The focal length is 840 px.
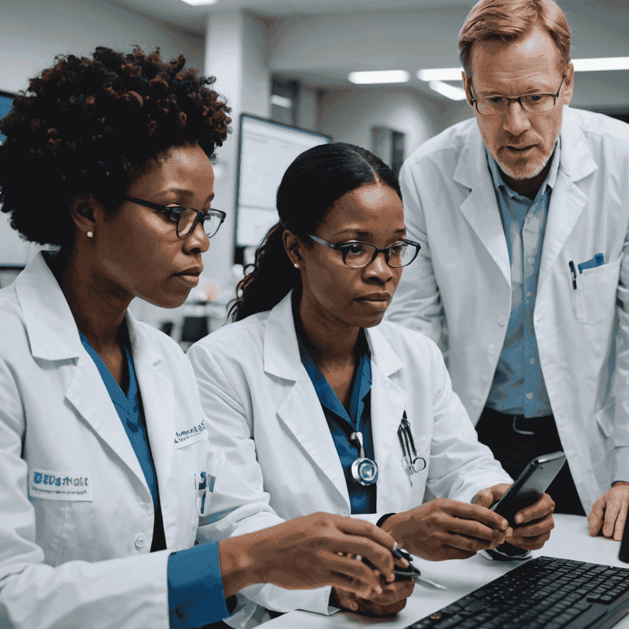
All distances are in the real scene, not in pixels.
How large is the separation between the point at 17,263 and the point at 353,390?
252cm

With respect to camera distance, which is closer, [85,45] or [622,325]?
[622,325]

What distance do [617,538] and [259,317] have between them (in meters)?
0.76

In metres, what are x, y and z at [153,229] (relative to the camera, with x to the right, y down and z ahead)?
(-0.22, -0.12, 1.14)

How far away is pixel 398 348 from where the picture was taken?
167cm

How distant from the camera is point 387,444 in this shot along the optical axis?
4.88 feet

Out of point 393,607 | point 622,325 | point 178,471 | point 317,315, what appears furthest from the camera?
point 622,325

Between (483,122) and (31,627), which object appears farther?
(483,122)

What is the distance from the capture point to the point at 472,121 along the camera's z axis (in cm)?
201

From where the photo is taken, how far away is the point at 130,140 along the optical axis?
1152 mm

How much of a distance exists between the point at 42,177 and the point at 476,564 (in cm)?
84

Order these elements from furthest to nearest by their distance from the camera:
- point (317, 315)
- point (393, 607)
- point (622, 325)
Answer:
point (622, 325) > point (317, 315) > point (393, 607)

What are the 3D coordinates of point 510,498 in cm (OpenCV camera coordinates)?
(27, 25, 114)

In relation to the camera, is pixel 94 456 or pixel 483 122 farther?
pixel 483 122

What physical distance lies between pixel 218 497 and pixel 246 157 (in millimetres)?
5256

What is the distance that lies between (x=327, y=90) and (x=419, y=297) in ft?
21.3

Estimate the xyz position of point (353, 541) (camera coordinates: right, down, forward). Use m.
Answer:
(0.04, 0.24, 0.87)

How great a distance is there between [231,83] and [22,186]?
553 cm

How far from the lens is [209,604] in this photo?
882 millimetres

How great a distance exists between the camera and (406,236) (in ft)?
5.91

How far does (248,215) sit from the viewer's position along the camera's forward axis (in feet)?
21.1

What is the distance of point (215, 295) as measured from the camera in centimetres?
564

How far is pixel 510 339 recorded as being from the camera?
1900 millimetres
